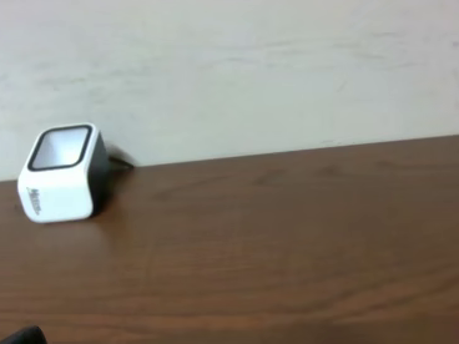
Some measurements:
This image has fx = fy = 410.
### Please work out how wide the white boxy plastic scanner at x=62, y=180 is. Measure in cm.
Just about 11.1 cm.

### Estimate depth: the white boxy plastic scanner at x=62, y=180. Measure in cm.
About 46.7 cm.

